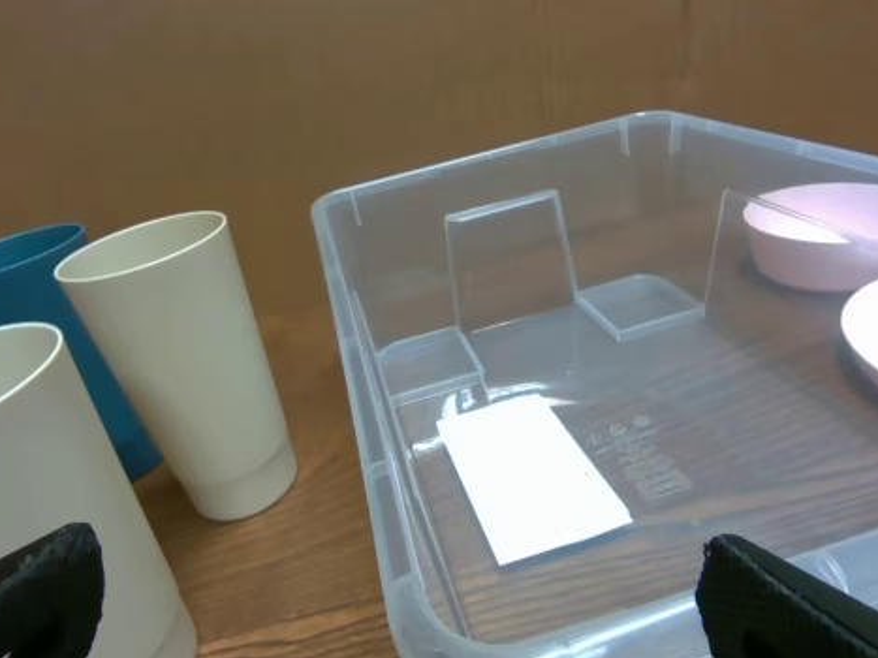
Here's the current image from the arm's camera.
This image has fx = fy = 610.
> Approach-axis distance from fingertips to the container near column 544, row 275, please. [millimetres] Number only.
373
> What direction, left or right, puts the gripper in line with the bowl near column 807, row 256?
right
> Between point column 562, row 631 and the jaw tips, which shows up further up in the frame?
the jaw tips
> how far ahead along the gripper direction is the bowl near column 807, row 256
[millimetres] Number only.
245
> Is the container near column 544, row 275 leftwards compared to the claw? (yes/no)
no
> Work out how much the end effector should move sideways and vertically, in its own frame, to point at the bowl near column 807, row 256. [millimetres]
right by 217, down by 31
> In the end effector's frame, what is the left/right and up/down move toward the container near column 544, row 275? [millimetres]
right by 105, down by 90
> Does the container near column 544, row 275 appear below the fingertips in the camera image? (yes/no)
no
